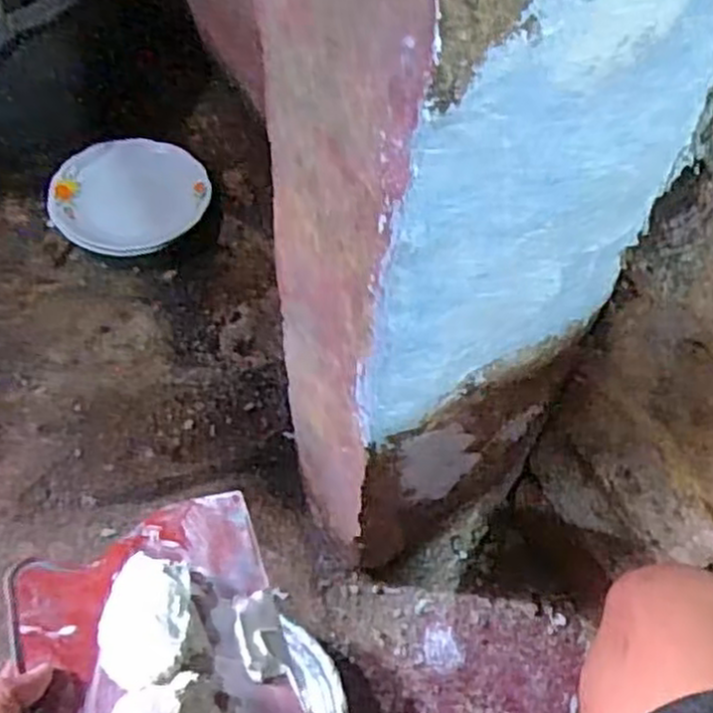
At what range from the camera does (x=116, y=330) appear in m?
1.005

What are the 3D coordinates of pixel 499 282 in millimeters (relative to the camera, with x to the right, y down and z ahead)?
(78, -39, 423)

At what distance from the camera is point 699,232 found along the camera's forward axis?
0.437 m

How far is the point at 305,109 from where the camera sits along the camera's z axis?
1.255 ft

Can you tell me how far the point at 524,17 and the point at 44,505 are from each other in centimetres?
74.2

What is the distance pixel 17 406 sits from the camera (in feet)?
3.023

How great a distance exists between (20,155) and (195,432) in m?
0.530

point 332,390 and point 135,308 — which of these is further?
point 135,308

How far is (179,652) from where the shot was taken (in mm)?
416

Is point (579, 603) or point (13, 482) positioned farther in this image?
point (13, 482)

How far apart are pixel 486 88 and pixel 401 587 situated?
59.0 centimetres

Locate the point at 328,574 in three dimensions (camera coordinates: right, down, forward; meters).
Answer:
(-0.029, 0.225, 0.790)

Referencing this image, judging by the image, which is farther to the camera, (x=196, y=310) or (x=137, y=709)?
(x=196, y=310)

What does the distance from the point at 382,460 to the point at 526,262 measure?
21.1cm

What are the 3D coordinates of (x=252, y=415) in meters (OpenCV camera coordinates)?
(-0.124, 0.071, 0.925)

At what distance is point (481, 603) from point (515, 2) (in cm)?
62.9

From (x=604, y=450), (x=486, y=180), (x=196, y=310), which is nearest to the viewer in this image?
(x=486, y=180)

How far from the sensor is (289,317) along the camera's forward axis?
0.552 meters

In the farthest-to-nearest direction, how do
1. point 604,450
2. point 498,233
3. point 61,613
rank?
point 604,450 → point 61,613 → point 498,233

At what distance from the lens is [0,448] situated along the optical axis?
88.2 centimetres

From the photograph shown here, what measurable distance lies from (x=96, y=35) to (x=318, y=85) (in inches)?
37.40

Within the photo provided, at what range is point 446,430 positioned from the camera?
58.0cm

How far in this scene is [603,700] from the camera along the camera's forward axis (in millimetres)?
530
